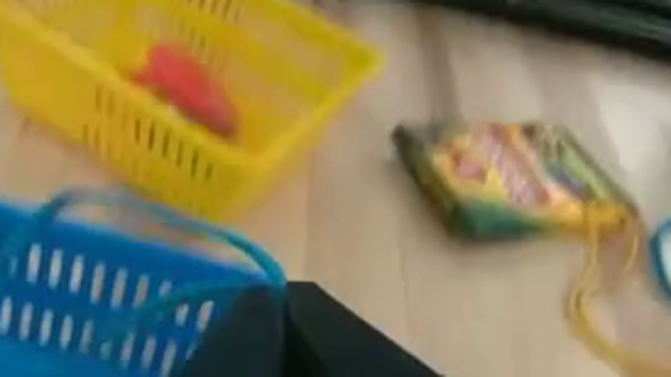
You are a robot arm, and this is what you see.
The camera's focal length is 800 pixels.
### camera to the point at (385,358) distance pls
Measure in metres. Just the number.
0.082

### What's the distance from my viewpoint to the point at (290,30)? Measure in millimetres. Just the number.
373

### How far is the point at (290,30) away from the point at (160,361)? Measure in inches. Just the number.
7.0

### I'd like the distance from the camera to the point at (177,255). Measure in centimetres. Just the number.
23.8

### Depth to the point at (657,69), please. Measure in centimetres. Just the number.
56.1

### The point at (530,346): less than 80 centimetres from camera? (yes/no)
Yes.

